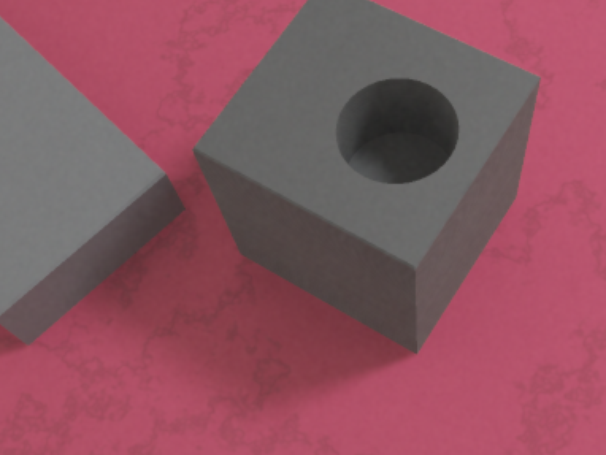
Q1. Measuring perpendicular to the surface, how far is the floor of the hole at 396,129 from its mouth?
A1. 23 mm

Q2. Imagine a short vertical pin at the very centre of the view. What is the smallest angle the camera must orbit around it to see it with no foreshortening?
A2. 62°

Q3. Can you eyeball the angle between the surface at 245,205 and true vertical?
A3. 0°

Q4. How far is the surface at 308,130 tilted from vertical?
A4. 90°

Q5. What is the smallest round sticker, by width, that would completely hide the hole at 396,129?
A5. 28 mm

